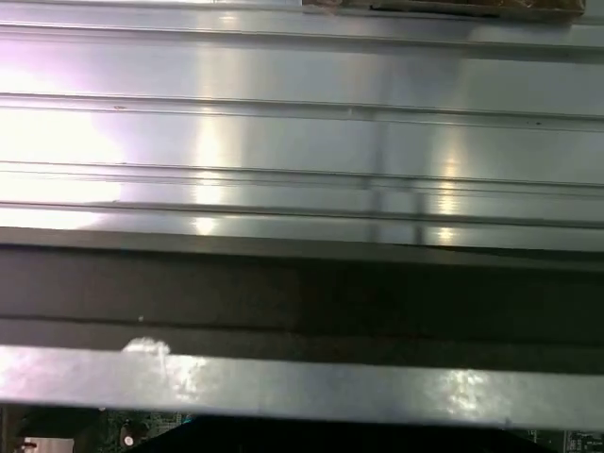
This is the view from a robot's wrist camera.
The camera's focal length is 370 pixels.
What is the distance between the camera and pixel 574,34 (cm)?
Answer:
21.2 cm
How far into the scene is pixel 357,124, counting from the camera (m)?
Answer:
0.216 m
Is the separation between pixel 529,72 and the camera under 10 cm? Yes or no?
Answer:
No
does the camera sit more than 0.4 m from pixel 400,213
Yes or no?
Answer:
No
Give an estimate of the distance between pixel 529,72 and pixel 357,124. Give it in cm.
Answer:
10.4 cm
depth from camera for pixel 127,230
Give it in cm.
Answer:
21.6 cm
